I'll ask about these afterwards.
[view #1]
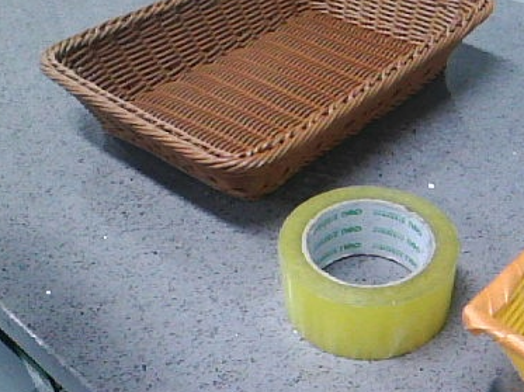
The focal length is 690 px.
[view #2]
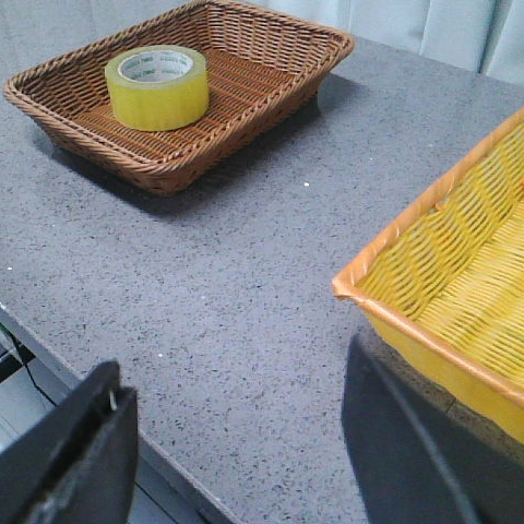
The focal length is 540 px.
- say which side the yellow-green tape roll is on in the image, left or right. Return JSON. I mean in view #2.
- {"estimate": "left"}
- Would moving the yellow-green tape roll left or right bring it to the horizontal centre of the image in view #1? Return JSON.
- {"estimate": "left"}
